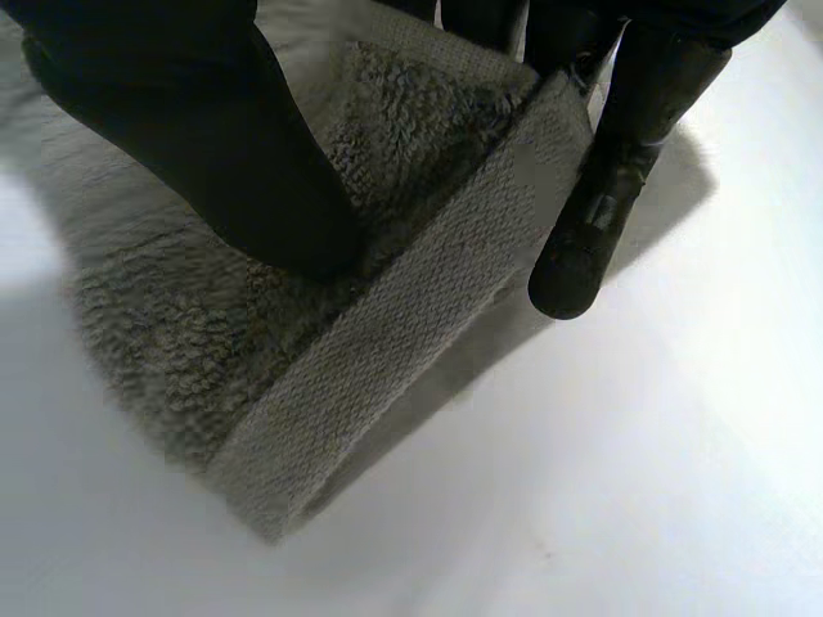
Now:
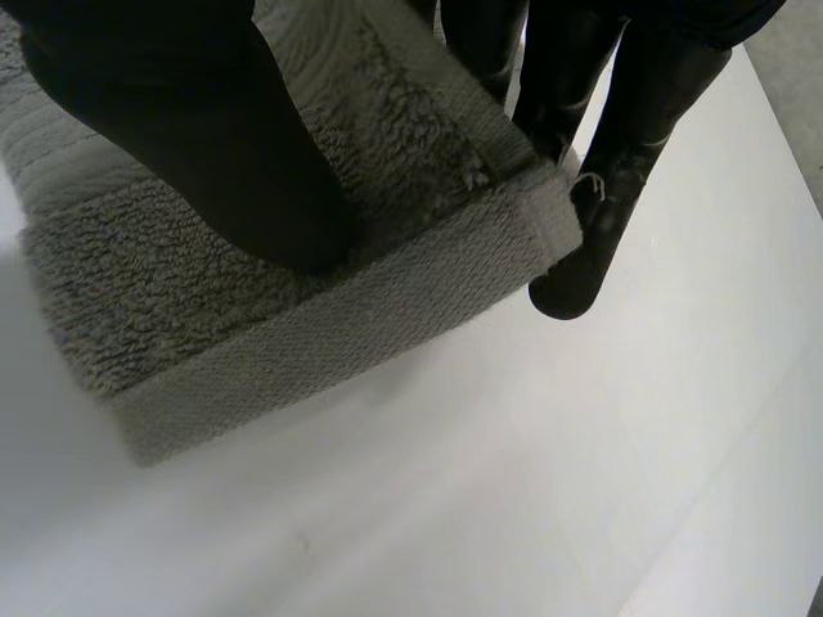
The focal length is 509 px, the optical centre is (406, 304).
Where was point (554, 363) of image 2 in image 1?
[713, 331]
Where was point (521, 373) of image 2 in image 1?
[687, 346]
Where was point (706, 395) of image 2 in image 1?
out of view
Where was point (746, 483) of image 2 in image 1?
out of view
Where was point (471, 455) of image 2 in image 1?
[669, 441]
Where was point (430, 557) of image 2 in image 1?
[666, 564]
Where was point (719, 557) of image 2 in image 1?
out of view
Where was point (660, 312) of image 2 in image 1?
[788, 268]
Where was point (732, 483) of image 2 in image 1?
out of view
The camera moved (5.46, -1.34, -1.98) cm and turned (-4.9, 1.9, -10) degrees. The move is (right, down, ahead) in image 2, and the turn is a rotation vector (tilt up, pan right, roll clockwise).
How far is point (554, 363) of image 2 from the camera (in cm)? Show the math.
Match in image 1: (713, 331)
Lens distortion: small
Without the rotation = (713, 331) rotated by (4.9, -1.9, 10) degrees = (684, 338)
Parallax in x = 684 - 554 = 130 px
Pixels from centre = 684 - 406 = 278 px
Depth = (focal length · move right - pixels from centre · move ahead) / parallax = (509 · 5.46 - 278 · (-1.98)) / 130 = (2779.14 - (-550.44)) / 130 = 3329.58 / 130 = 25.6 cm
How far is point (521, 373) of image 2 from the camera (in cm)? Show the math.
Match in image 1: (687, 346)
Lens distortion: small
Without the rotation = (687, 346) rotated by (4.9, -1.9, 10) degrees = (656, 348)
Parallax in x = 656 - 521 = 135 px
Pixels from centre = 656 - 406 = 250 px
Depth = (focal length · move right - pixels from centre · move ahead) / parallax = (509 · 5.46 - 250 · (-1.98)) / 135 = (2779.14 - (-495)) / 135 = 3274.14 / 135 = 24.3 cm
